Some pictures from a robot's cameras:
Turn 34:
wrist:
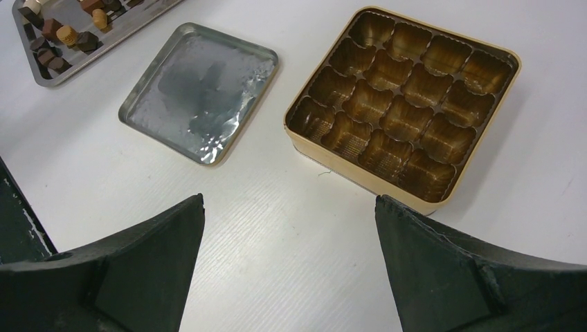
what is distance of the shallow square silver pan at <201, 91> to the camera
around 421 millimetres
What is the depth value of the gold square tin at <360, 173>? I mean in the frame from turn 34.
around 296 millimetres
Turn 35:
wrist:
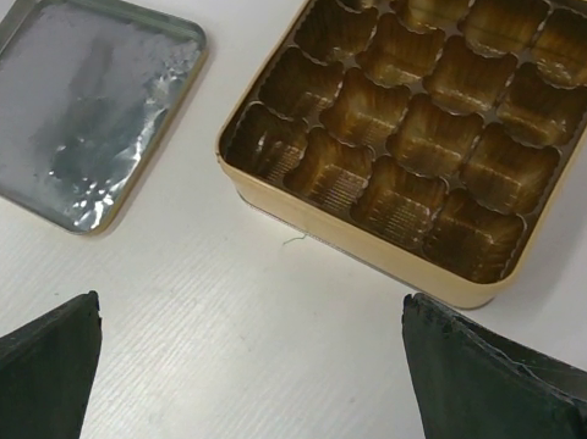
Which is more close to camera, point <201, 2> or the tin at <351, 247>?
the tin at <351, 247>
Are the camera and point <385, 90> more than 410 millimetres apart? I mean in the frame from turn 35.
no
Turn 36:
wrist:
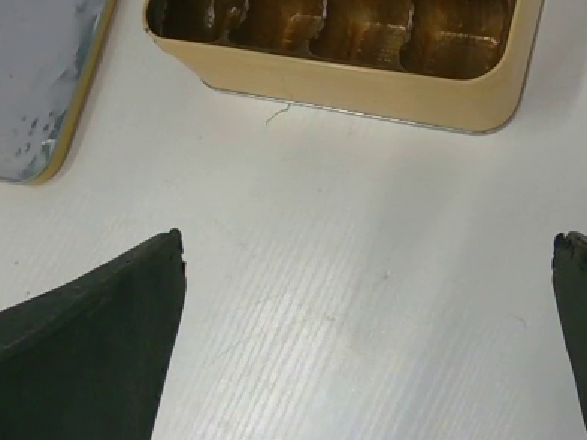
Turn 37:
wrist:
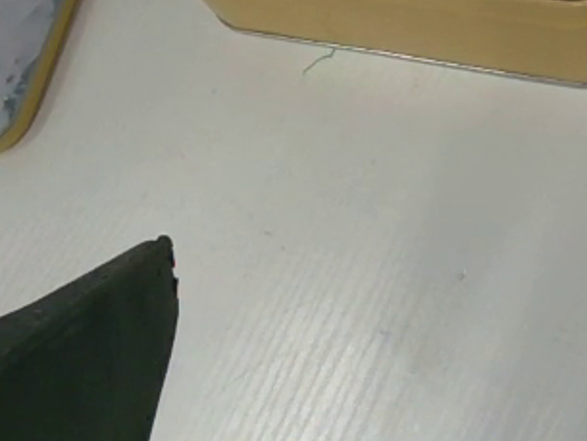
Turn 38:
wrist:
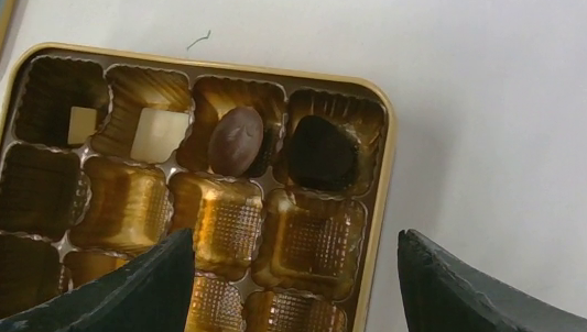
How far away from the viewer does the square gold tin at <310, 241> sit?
around 238 millimetres
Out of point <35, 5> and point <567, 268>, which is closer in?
point <567, 268>
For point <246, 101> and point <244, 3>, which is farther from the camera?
point <244, 3>
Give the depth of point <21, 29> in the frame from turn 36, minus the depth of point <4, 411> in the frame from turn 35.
337 millimetres
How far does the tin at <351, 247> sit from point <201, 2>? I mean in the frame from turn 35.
around 244 millimetres
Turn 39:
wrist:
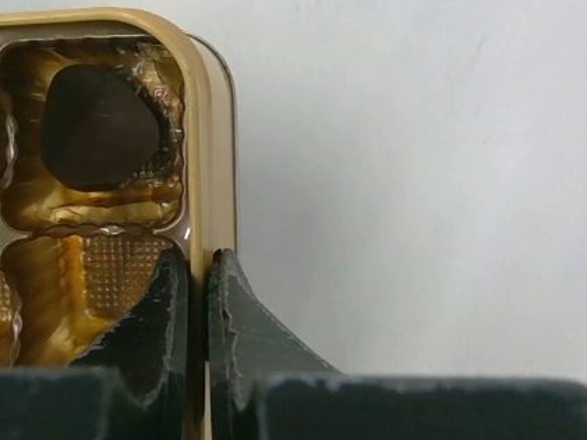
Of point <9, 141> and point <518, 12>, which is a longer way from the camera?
point <518, 12>
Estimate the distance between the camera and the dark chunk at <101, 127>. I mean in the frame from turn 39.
around 149 millimetres
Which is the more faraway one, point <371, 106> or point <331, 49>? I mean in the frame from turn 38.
point <331, 49>
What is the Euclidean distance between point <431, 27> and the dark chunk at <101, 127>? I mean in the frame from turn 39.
around 221 millimetres
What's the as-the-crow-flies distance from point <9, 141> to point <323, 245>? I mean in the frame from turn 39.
around 165 millimetres
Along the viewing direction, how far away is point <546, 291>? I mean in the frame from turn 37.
around 272 millimetres
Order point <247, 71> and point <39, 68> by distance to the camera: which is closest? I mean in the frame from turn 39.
point <39, 68>
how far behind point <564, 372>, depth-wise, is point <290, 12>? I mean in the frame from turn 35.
around 317 millimetres
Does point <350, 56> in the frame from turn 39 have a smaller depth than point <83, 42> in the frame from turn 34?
yes
